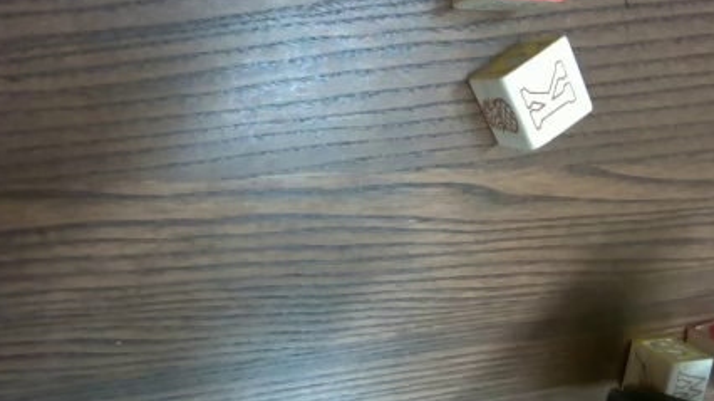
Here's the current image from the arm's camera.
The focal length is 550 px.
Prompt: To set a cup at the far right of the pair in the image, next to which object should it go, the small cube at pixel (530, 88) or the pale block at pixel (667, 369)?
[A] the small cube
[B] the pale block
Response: [B]

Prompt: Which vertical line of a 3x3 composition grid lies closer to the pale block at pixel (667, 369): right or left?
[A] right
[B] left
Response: [A]

